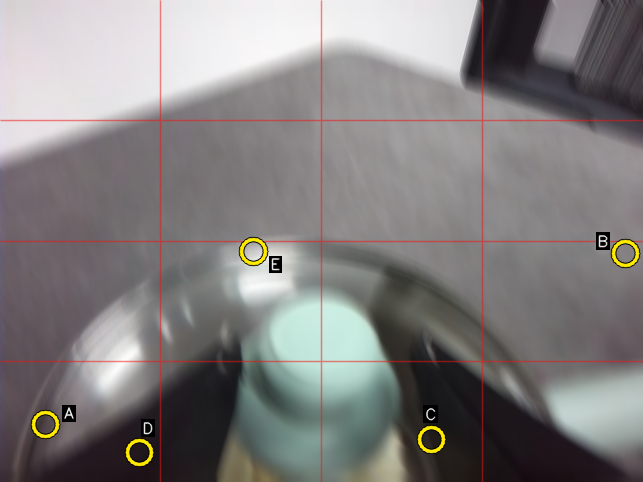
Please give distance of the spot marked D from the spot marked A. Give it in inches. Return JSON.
{"value_in": 3}

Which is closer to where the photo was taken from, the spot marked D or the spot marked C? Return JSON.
{"value": "spot marked D"}

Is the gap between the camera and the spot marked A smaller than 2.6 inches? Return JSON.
{"value": false}

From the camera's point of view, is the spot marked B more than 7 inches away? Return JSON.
{"value": true}

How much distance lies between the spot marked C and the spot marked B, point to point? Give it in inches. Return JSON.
{"value_in": 17}

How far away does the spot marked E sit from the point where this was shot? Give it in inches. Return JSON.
{"value_in": 8}

